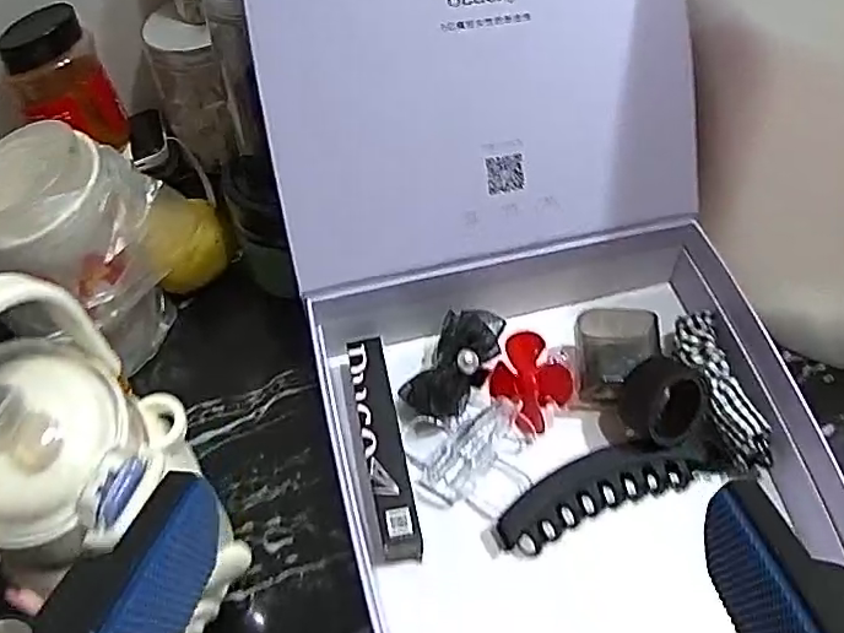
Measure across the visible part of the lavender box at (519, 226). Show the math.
Actual size ≈ 22.2 cm
Edges: (297, 277), (695, 187)
Size in the image = √((695 − 297)² + (277 − 187)²) = 408 px
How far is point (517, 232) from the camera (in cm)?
39.2
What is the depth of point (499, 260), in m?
0.40
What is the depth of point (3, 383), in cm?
22.8
